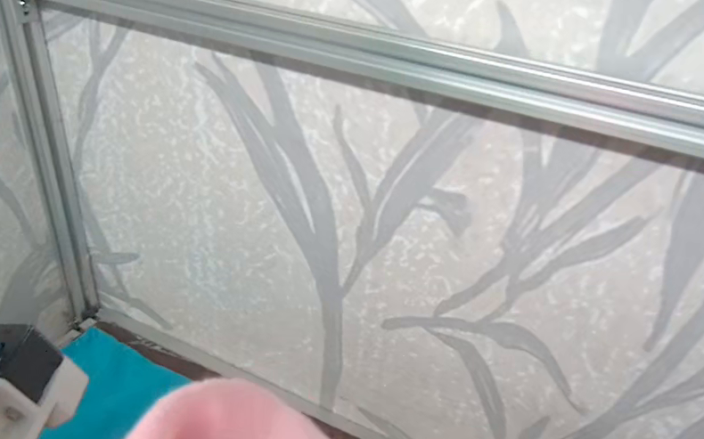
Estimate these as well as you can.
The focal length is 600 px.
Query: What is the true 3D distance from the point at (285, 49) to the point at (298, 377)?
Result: roughly 36.0 centimetres
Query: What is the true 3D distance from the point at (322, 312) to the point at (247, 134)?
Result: roughly 19.4 centimetres
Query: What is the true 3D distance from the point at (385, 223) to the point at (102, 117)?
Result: roughly 35.9 centimetres
